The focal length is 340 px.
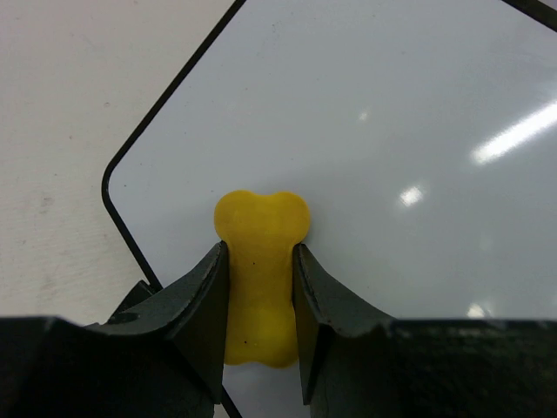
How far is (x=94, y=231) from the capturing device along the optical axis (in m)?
0.219

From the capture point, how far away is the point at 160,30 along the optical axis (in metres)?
0.320

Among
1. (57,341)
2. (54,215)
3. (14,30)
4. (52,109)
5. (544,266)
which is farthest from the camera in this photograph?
(14,30)

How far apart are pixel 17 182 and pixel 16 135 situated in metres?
0.039

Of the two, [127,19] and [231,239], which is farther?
[127,19]

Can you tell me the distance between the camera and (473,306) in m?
0.131

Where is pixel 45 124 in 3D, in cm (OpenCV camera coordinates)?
(-16.8, -6.4, 24.6)

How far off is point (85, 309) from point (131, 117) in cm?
14.8

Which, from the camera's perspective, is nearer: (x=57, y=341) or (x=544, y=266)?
(x=57, y=341)

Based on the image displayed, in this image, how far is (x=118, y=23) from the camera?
1.020 feet

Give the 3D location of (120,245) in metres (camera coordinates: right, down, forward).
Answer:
(-0.100, 0.021, 0.218)

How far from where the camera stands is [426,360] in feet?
0.103

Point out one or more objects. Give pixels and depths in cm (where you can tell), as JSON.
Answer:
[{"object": "yellow eraser", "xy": [261, 235], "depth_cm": 14.2}, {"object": "whiteboard", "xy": [392, 131]}]

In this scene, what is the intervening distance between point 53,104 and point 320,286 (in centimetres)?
26.0

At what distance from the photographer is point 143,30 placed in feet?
1.032

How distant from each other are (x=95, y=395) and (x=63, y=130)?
0.269 meters

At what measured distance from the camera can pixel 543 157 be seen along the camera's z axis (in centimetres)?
12.5

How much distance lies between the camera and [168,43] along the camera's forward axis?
1.032 ft
